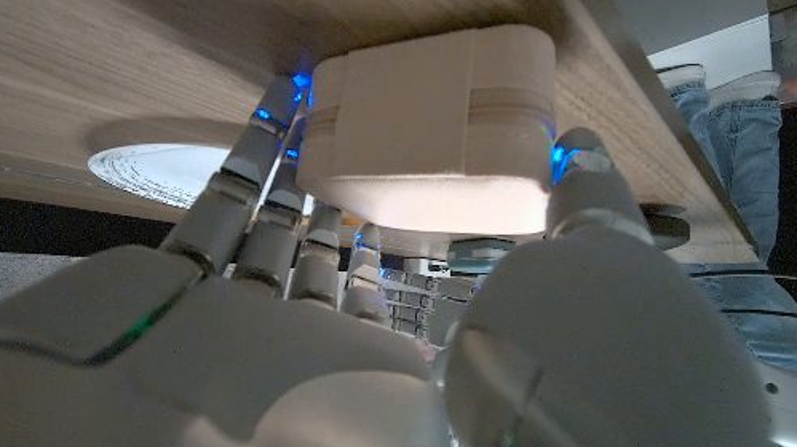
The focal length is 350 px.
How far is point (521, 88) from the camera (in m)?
0.100
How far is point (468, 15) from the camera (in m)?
0.112
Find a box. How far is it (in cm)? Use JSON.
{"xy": [427, 126], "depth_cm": 10.8}
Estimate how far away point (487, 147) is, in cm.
10.1
